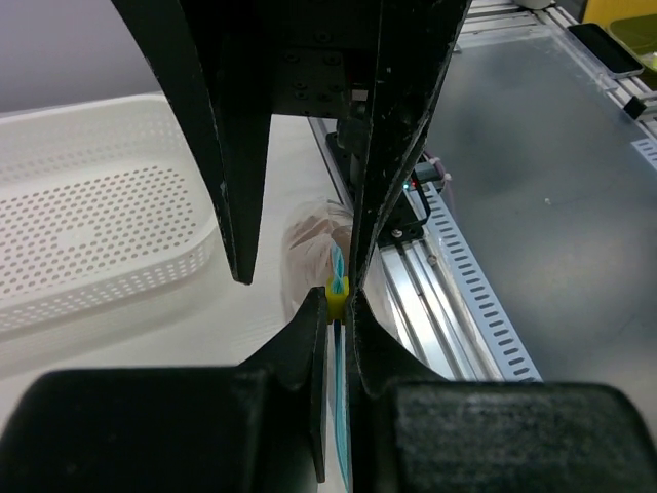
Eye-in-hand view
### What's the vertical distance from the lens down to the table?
41.2 centimeters

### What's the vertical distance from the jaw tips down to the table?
27.5 centimeters

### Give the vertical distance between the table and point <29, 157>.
4.0 centimeters

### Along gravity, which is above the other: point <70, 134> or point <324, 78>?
Point <324, 78>

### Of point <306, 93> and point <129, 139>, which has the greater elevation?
Point <306, 93>

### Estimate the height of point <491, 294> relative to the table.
0.0 centimeters

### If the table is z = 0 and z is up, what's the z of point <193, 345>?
0.0 centimeters

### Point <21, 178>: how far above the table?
1.6 centimeters

